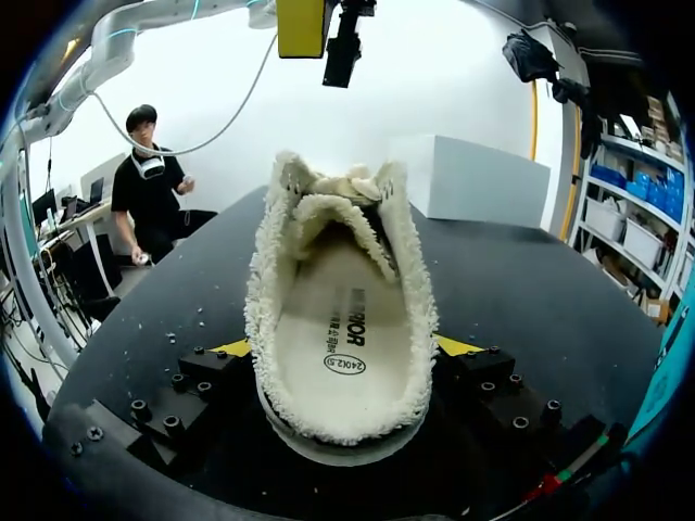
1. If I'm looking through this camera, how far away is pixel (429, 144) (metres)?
0.33
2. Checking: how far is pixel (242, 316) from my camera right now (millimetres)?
146
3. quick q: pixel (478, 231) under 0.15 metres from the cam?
No
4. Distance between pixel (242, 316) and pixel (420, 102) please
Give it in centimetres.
154
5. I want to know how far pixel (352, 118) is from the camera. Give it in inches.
48
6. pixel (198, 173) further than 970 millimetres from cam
Yes
